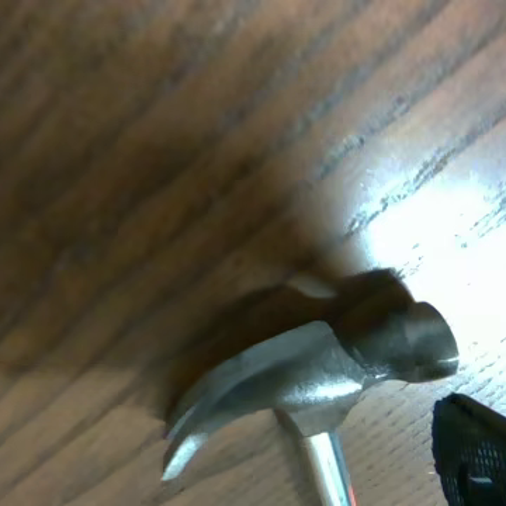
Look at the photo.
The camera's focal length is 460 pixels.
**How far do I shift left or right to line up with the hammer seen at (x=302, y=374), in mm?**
Roughly 20 mm to the right.

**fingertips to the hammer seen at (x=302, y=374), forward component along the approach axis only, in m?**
Still 0.005 m.

